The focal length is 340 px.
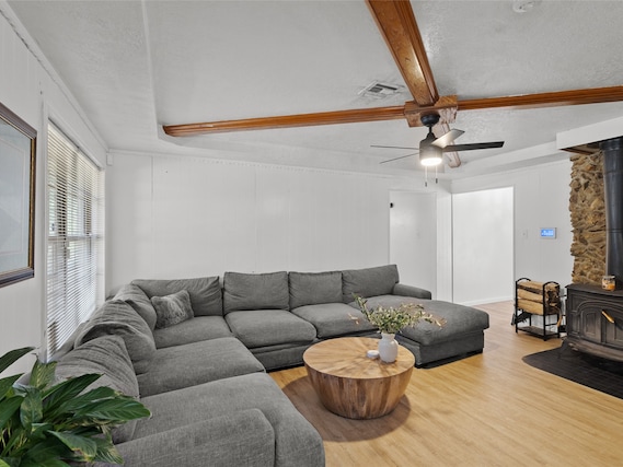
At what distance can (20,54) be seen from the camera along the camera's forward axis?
1.68 metres

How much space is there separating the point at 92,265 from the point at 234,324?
1.58m

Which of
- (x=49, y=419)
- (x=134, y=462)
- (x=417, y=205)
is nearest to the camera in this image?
(x=49, y=419)

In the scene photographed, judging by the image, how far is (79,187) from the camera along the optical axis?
3012mm

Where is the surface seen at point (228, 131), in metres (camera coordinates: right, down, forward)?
(-0.86, -1.06, 3.60)

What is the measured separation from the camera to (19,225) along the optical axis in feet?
5.40

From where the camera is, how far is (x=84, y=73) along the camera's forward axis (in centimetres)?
213

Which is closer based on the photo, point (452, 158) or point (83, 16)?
point (83, 16)

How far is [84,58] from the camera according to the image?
1944 millimetres

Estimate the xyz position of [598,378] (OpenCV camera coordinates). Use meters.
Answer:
(2.72, 1.38, 3.14)

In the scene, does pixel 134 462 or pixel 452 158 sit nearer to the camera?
pixel 134 462

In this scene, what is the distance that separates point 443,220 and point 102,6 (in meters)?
5.77

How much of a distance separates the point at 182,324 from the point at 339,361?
1.73 meters

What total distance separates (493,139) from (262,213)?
3045 millimetres

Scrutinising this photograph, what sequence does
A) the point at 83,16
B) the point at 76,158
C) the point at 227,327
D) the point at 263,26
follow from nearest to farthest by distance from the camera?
the point at 83,16
the point at 263,26
the point at 76,158
the point at 227,327

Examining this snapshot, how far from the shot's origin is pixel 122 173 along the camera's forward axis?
13.4 feet

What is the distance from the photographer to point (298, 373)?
3.46m

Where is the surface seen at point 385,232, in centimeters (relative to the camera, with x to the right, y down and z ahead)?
(123, -2, 558)

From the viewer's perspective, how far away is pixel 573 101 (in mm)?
2631

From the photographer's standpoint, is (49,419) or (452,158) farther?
(452,158)

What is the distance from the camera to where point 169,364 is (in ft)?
8.13

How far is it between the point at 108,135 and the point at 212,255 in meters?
1.77

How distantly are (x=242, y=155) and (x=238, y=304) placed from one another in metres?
1.86
